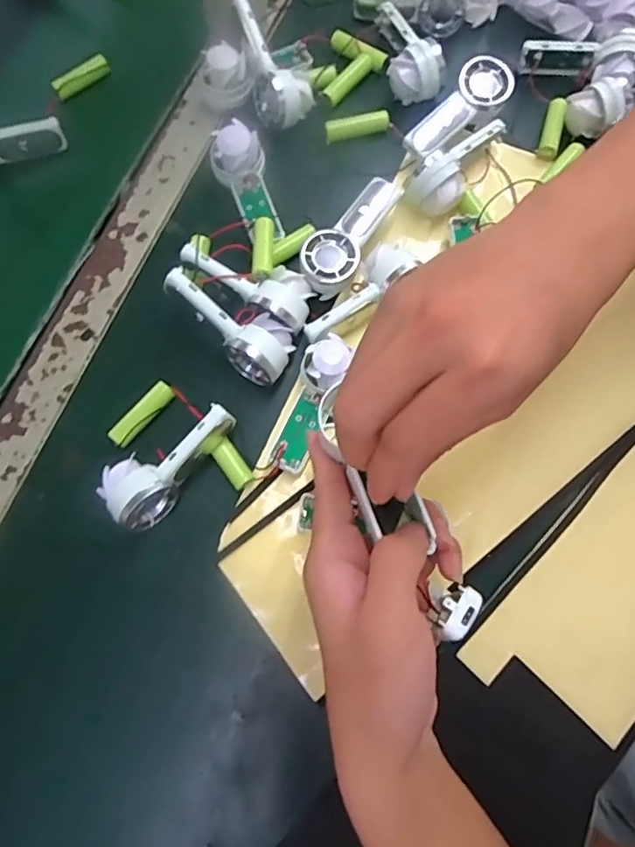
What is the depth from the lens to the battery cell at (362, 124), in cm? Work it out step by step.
Edges: (325, 133), (390, 119)
Real span parallel to the image plane: about 5.3 cm
Apparent span = sqrt((390 - 325)^2 + (133 - 119)^2) = 66 px
Focal length: about 540 px
Distance from the camera = focal length * real span / apparent span = 540 * 5.3 / 66 = 43.4 cm
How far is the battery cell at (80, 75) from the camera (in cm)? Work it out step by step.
Edges: (55, 93), (108, 61)
Real span parallel to the image plane: about 5.2 cm
Apparent span = sqrt((108 - 55)^2 + (93 - 61)^2) = 62 px
Distance from the camera = focal length * real span / apparent span = 540 * 5.2 / 62 = 45.3 cm
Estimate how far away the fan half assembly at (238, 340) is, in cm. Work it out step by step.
Edges: (163, 285), (284, 371)
Real span parallel to the image plane: about 9.8 cm
Apparent span = sqrt((284 - 163)^2 + (371 - 285)^2) = 148 px
Distance from the camera = focal length * real span / apparent span = 540 * 9.8 / 148 = 35.8 cm
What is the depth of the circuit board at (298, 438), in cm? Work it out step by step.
Edges: (306, 394), (284, 471)
Real span parallel to the image plane: about 5.3 cm
Apparent span = sqrt((306 - 284)^2 + (471 - 394)^2) = 80 px
Distance from the camera = focal length * real span / apparent span = 540 * 5.3 / 80 = 35.8 cm
